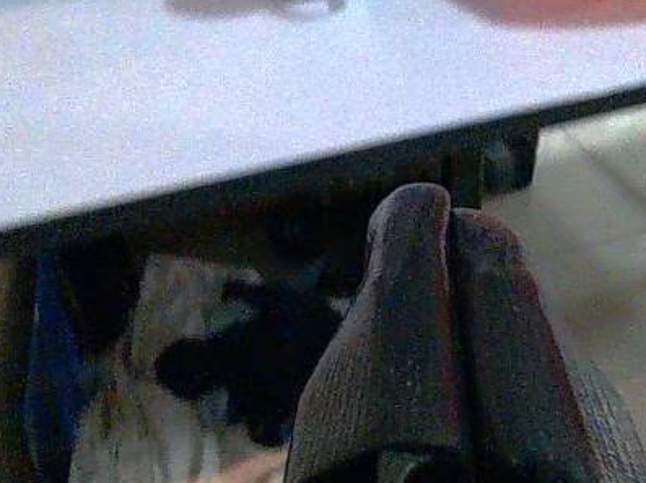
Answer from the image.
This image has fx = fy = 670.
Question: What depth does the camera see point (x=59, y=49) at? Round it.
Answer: 0.37m or so.

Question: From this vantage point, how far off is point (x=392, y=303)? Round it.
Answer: That's 0.07m.

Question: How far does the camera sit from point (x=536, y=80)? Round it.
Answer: Roughly 0.29m.

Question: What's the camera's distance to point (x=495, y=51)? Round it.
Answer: Depth: 0.32m.

